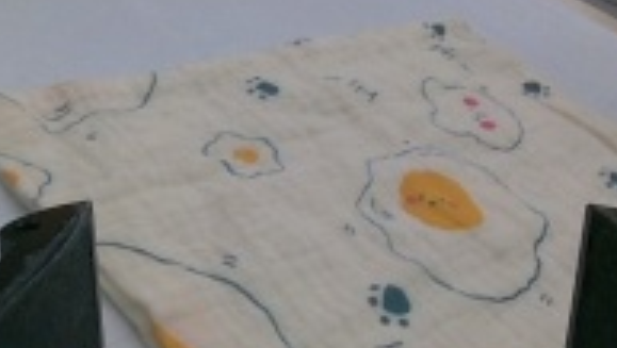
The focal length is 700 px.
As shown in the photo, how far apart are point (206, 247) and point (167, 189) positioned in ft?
0.095

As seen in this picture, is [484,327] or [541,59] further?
[541,59]

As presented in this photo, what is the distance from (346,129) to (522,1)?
0.272 metres

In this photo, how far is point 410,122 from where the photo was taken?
1.043 ft

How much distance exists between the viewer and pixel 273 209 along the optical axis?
0.240 m

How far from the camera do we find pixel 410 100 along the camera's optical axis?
13.21 inches

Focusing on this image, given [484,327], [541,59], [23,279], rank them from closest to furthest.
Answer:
[23,279] < [484,327] < [541,59]

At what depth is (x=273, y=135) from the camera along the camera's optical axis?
0.913 ft

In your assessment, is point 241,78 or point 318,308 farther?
point 241,78

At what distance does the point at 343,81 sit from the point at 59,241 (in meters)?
0.256

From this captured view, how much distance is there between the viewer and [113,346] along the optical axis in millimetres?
176

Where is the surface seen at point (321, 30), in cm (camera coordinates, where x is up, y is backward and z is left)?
(7.6, -37.3, -0.6)

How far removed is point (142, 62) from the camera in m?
0.296

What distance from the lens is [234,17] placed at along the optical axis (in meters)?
0.356

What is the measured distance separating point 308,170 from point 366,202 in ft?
0.083

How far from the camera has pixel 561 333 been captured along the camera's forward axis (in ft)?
0.751

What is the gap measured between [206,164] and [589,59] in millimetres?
302

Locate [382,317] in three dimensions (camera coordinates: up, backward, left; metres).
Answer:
(-0.044, -0.212, -0.022)

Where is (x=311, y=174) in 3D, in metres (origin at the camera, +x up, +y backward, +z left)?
(0.000, -0.264, -0.001)

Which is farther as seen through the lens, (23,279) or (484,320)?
(484,320)

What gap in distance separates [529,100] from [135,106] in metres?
0.209

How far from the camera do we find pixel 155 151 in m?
0.248

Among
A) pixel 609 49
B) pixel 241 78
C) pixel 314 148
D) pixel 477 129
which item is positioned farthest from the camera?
pixel 609 49
